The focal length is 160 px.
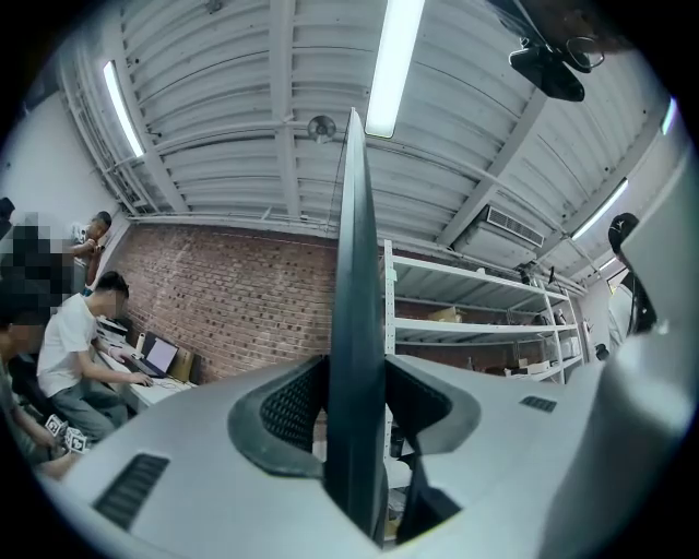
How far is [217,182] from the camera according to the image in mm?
1644

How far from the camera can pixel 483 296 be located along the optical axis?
1.398 m

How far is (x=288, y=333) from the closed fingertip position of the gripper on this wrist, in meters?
1.433

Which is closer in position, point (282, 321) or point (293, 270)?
point (282, 321)

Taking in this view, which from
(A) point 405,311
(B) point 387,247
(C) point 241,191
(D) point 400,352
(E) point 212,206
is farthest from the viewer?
(E) point 212,206

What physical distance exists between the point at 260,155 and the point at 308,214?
92.8 cm

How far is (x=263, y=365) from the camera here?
3.935 ft

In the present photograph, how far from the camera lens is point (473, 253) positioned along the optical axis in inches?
74.87

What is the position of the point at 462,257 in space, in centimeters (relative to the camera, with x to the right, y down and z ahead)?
(147.0, -27.0, 190.1)

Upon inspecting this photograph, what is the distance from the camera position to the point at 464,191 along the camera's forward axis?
1.519m

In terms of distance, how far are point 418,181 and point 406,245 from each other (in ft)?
2.430

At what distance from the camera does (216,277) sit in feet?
4.904

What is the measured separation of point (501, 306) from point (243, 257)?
316.0cm

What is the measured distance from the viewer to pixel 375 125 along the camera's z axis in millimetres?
844

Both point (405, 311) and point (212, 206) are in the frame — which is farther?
point (212, 206)

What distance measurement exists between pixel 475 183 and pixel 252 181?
258.4cm

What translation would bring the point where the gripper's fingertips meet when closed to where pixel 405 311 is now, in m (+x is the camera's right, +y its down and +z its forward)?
(0.547, 0.286, 1.461)

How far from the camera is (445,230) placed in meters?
2.010

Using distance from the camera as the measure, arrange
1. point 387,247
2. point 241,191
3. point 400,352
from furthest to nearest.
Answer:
point 241,191 → point 400,352 → point 387,247

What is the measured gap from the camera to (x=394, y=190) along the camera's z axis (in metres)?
1.673

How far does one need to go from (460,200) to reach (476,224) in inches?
13.54

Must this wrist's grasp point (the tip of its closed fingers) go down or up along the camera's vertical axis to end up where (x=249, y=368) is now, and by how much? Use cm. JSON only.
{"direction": "down", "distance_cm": 71.6}

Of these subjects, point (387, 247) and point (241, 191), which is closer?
point (387, 247)

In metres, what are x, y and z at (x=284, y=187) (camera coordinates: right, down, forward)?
(-0.701, -0.973, 1.569)

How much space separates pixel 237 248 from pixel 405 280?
1.849m

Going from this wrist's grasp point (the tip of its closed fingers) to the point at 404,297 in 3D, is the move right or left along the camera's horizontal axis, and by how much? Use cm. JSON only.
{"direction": "right", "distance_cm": 53.6}

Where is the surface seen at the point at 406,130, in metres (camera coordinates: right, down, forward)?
(0.497, -1.290, 1.110)
